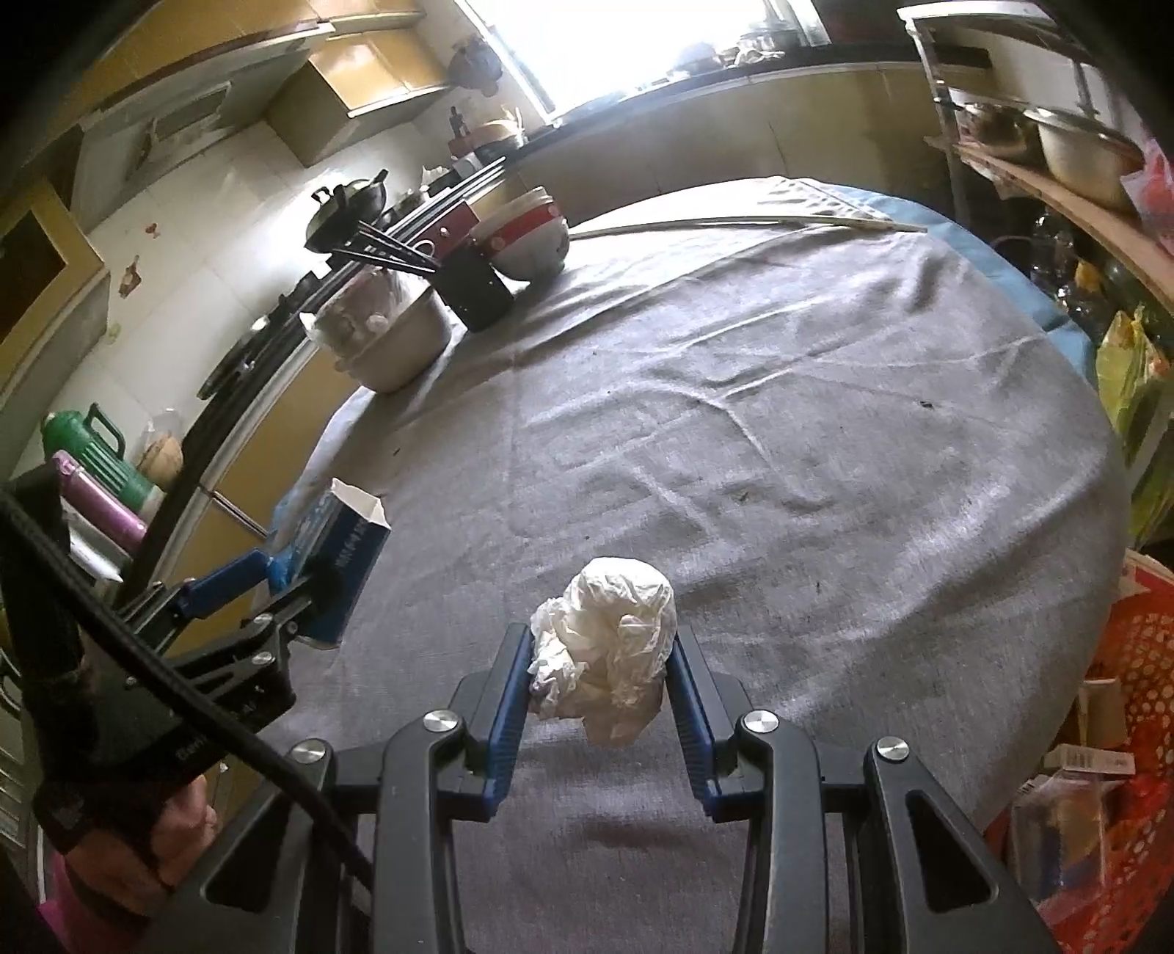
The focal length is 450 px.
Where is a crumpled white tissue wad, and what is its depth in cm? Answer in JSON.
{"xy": [607, 646], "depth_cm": 10.6}
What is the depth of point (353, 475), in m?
0.461
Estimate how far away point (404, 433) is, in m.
0.453
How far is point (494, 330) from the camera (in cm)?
50.3
